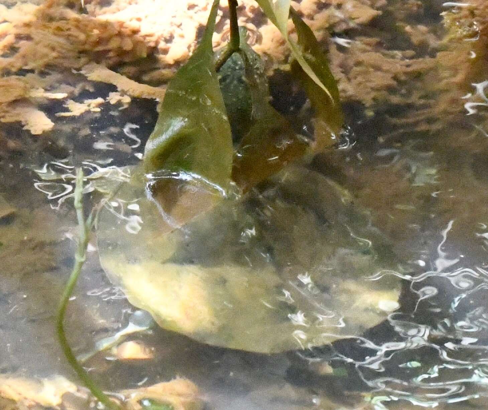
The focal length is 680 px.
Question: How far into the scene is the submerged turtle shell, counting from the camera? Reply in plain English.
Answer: The submerged turtle shell appears at a camera distance of 41.4 cm.

